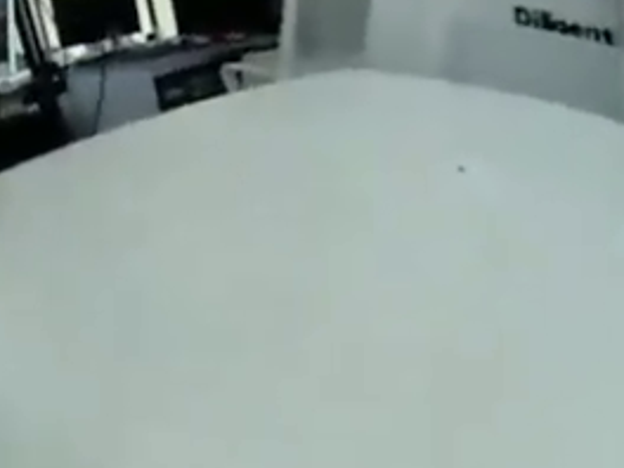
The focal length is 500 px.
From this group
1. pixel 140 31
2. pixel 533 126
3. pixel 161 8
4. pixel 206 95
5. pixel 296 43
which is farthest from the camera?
pixel 161 8

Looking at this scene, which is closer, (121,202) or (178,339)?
(178,339)

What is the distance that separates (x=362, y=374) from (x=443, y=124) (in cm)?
51.6

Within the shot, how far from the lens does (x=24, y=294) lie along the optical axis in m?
0.280

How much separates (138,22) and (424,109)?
259.0cm

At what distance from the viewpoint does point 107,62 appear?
2.056 m

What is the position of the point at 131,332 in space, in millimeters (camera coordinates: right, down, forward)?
(-93, 51, 243)

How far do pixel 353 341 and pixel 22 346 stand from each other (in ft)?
0.578

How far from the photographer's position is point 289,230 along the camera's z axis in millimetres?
353

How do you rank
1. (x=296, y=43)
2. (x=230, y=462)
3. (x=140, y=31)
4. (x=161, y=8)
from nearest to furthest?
(x=230, y=462), (x=296, y=43), (x=140, y=31), (x=161, y=8)

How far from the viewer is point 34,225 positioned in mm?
380

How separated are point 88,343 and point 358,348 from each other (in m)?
0.138

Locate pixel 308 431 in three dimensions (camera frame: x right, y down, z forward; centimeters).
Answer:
(0.1, 7.7, 18.8)

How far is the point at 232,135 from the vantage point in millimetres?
596

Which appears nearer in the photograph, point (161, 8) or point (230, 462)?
point (230, 462)

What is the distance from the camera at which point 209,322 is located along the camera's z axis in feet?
0.830

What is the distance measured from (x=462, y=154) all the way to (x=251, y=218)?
0.278m

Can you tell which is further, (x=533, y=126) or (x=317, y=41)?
(x=317, y=41)

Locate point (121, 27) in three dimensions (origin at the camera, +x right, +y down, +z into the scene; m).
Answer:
(-1.026, -1.280, 2.664)

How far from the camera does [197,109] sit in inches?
30.47

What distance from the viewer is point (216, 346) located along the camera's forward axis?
0.235 meters

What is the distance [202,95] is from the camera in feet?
7.244

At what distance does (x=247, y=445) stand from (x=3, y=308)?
19.1 centimetres
